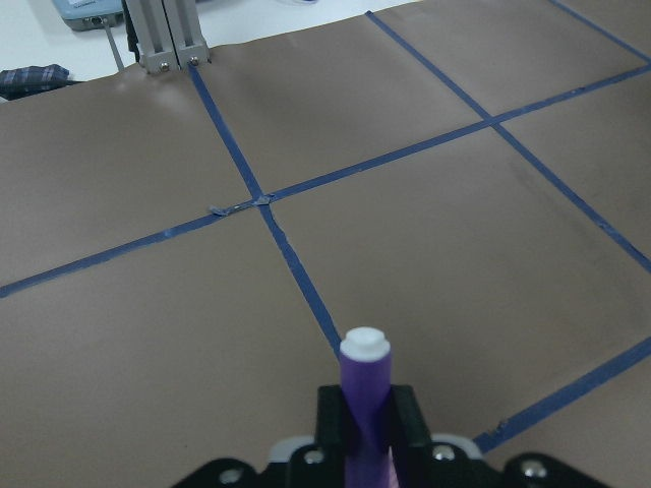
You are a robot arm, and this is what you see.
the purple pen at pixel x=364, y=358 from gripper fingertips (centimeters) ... 3.4
